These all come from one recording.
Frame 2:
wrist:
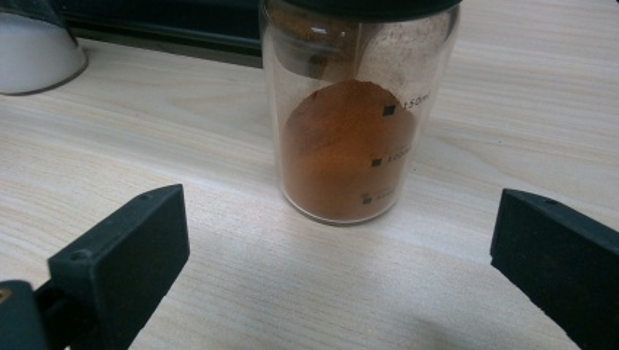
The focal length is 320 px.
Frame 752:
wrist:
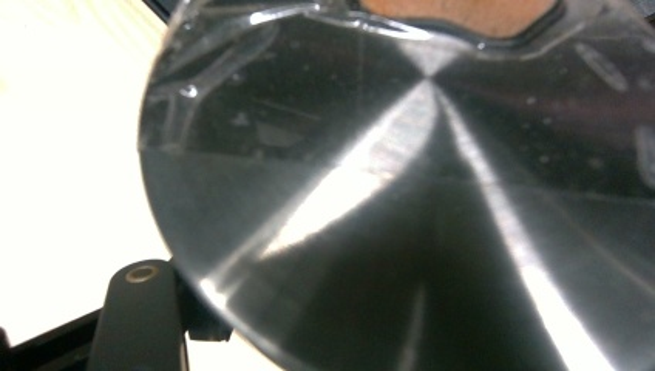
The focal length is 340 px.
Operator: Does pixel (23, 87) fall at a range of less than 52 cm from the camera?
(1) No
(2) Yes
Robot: (2)
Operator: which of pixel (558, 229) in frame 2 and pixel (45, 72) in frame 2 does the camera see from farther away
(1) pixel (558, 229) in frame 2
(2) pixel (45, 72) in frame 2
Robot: (2)
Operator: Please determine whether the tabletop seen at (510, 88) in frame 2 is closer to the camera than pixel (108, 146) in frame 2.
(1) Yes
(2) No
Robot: (2)
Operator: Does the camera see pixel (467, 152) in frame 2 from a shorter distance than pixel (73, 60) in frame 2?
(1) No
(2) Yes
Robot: (2)
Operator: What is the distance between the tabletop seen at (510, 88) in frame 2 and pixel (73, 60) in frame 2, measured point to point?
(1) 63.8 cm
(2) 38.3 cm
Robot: (2)
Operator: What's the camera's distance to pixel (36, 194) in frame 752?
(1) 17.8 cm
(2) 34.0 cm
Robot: (2)
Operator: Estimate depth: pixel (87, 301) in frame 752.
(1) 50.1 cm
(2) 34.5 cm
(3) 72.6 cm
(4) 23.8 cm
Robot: (2)
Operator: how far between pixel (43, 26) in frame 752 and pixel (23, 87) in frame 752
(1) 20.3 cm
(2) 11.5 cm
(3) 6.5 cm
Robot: (3)
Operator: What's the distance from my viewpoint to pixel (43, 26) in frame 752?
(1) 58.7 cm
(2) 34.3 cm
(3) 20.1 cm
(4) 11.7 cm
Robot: (2)
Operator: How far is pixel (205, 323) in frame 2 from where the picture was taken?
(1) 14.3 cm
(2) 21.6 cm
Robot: (1)
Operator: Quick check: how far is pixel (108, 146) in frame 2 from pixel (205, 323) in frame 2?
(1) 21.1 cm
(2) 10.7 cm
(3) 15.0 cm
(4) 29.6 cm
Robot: (3)
